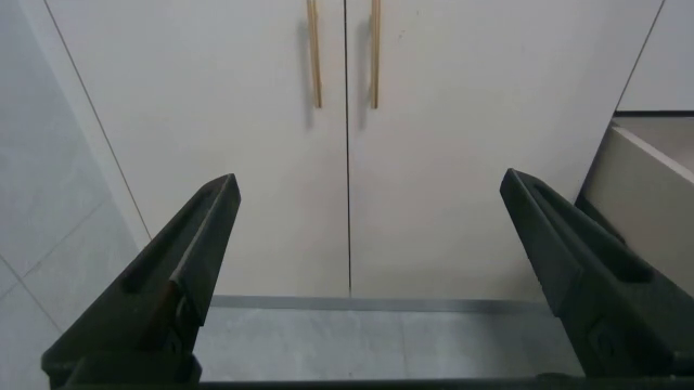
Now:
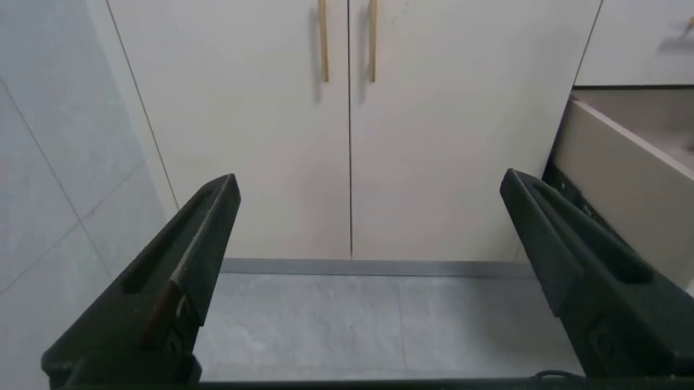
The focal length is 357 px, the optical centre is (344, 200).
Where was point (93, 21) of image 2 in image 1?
[34, 35]
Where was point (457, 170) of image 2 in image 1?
[472, 205]
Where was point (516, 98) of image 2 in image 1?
[546, 125]
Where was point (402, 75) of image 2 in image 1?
[410, 99]
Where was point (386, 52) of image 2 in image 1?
[391, 72]
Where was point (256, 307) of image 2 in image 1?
[244, 349]
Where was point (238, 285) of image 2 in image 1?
[224, 321]
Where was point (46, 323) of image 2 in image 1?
out of view
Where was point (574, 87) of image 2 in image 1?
[616, 111]
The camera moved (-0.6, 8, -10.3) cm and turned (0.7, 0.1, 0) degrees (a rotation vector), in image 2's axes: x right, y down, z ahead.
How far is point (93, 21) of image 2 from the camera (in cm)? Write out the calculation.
In image 1: (34, 35)
Lens distortion: small
With the camera's turn undone = (34, 35) rotated by (-0.7, -0.1, 0) degrees = (35, 40)
Shift in x = 35 - 93 = -58 px
Pixels from centre = 35 - 344 = -309 px
Depth = (focal length * move right - pixels from centre * move ahead) / shift = (357 * (-0.6) - (-309) * (-10.3)) / (-58) = (-214.2 - 3182.7) / (-58) = -3396.9 / (-58) = 58.6 cm
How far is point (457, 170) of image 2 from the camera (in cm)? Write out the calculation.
In image 1: (472, 205)
Lens distortion: small
With the camera's turn undone = (472, 205) rotated by (-0.7, -0.1, 0) degrees = (471, 209)
Shift in y = 209 - 170 = 39 px
Pixels from centre = 209 - 200 = 9 px
Depth = (focal length * move down - pixels from centre * move ahead) / shift = (357 * 8 - 9 * (-10.3)) / 39 = (2856 - (-92.7)) / 39 = 2948.7 / 39 = 75.6 cm
